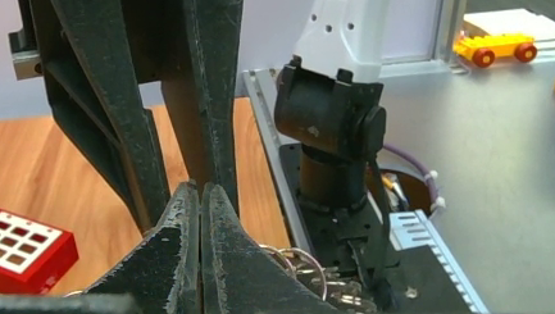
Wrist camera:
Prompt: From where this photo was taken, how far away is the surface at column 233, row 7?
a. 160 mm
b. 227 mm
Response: a

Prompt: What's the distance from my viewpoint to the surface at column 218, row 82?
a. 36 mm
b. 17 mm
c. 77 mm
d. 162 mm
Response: d

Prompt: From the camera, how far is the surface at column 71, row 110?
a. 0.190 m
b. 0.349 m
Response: a

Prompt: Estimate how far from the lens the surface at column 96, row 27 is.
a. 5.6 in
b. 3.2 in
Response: a

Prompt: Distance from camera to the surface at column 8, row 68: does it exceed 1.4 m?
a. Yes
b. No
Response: b

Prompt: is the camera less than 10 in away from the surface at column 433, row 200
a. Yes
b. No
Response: b

